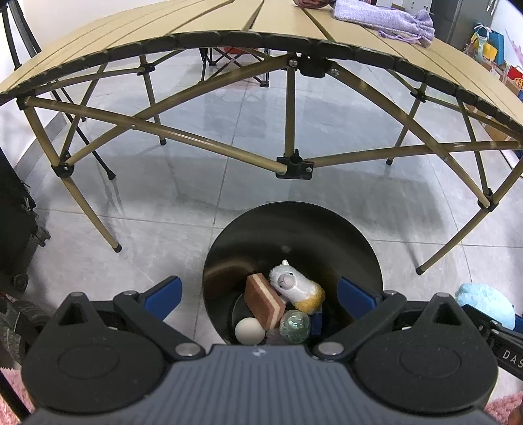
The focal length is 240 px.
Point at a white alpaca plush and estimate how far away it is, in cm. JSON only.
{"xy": [295, 287], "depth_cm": 40.6}
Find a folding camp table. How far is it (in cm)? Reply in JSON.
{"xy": [262, 36], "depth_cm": 12.5}
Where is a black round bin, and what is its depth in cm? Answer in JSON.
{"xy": [294, 235], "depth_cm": 38.2}
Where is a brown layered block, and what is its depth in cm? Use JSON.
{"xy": [263, 306], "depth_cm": 42.7}
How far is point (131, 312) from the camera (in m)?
0.075
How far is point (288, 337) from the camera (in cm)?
39.4
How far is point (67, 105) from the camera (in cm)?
21.1
